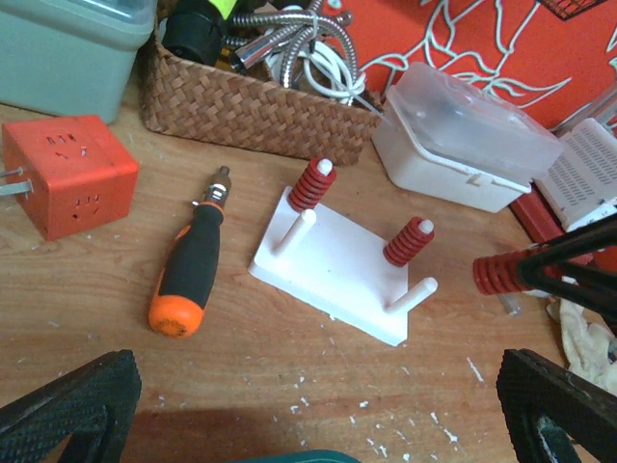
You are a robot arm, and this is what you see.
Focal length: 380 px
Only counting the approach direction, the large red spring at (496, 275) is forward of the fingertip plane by 15.9 centimetres.
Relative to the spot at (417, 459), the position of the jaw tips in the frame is higher.
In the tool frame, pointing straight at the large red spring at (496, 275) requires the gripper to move down.
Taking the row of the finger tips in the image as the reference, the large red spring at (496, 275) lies above it.
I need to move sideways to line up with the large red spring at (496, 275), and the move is 12.7 centimetres right.
